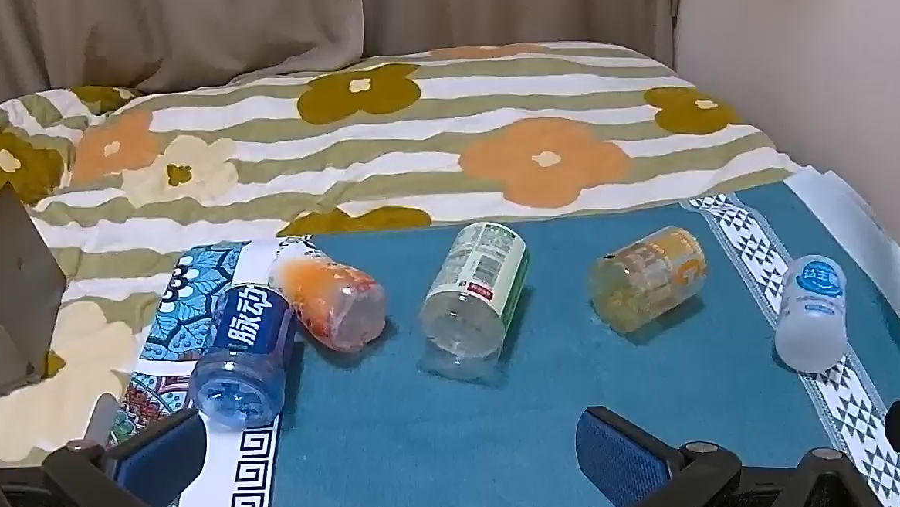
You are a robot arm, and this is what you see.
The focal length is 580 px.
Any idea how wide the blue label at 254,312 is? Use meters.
0.045 meters
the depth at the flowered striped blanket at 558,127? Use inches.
40.4 inches
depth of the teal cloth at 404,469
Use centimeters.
35.3 centimeters
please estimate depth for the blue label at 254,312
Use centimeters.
38.9 centimeters
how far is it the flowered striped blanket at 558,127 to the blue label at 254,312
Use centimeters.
81.8 centimeters
